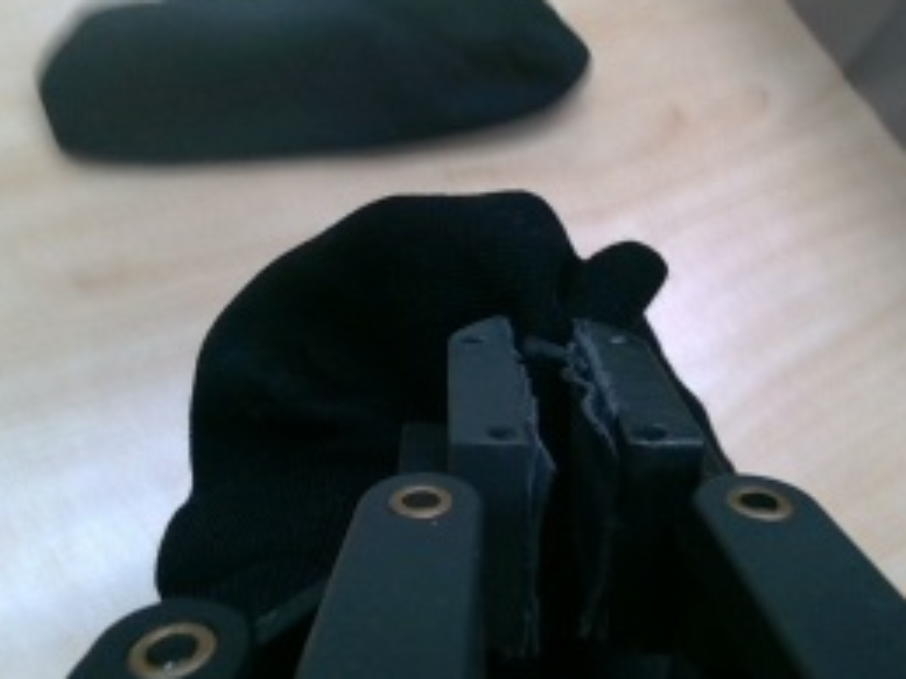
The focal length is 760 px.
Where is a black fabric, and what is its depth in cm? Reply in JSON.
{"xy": [386, 50], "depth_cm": 25.8}
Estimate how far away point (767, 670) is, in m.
0.057
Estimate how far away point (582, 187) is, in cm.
26.1
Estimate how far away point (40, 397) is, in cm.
19.6
